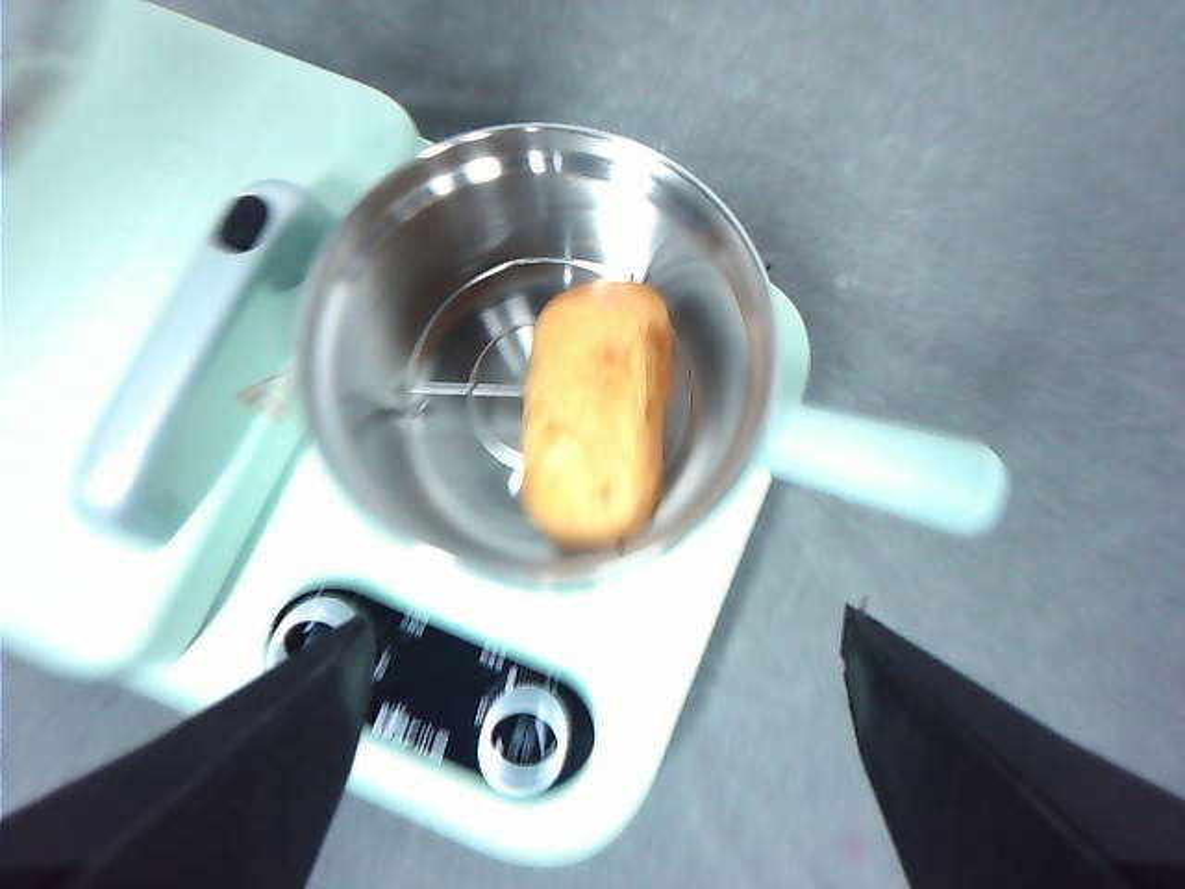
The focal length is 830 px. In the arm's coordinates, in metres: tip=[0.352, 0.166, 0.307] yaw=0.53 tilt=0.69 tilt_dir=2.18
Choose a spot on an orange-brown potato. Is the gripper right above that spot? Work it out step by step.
Orange-brown potato: pixel (597, 413)
Spot straight below the gripper: (637, 687)
Offset right in the image ≈ -0.012 m
Offset up in the image ≈ 0.080 m
Image right, in the arm's axes = (cos(yaw), sin(yaw)) = (cos(0.53), sin(0.53)) = (0.863, 0.506)
Image up, in the arm's axes = (-sin(yaw), cos(yaw)) = (-0.506, 0.863)
Move = offset right × image right + offset up × image up = -0.012 × (0.863, 0.506) + 0.080 × (-0.506, 0.863) = (-0.051, 0.063) m
New position = tip + move = (0.352, 0.166) + (-0.051, 0.063) = (0.301, 0.229) m
Distance to move = √((-0.051)² + 0.063²) = 0.081 m
Lined up (within 0.02 m)? 0.081 ≥ 0.02, so no
